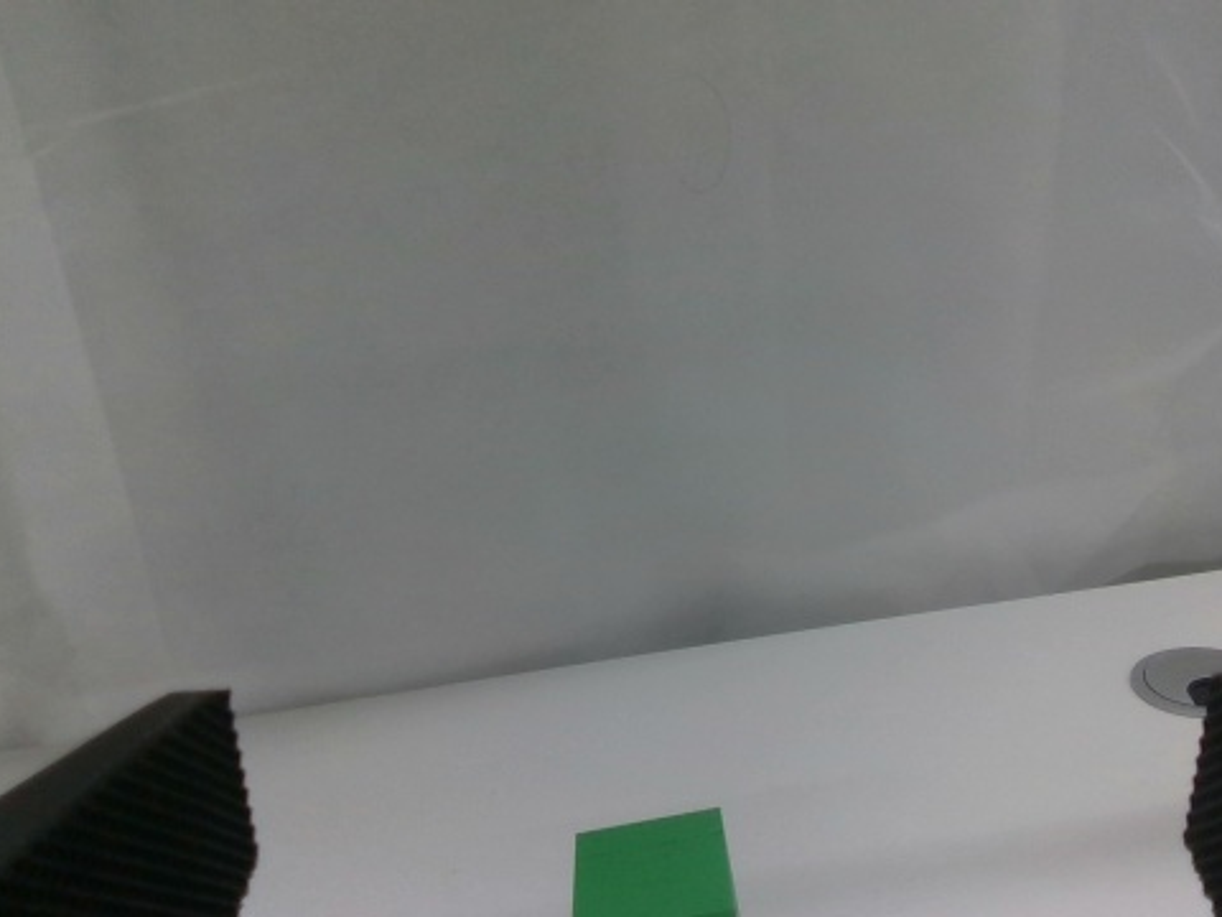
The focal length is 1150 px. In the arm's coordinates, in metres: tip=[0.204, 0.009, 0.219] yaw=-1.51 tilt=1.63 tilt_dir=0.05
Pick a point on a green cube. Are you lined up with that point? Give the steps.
Green cube: at (653, 862)
Going straight down, the gripper lands: below the picture
Gap right in the picture ≈ -0.040 m
Gap up in the picture ≈ 0.223 m
Picture right, in the arm's axes = (cos(yaw), sin(yaw)) = (cos(-1.51), sin(-1.51)) = (0.061, -0.998)
Picture up, in the arm's axes = (-sin(yaw), cos(yaw)) = (0.998, 0.061)
Move = gap right * picture right + gap up * picture up = -0.040 * (0.061, -0.998) + 0.223 * (0.998, 0.061) = (0.220, 0.054) m
Target = tip + move = (0.204, 0.009) + (0.220, 0.054) = (0.424, 0.063) m
Length of the move = sqrt(0.220^2 + 0.054^2) = 0.227 m
Lined up (within 0.02 m)? 0.227 >= 0.02, so no
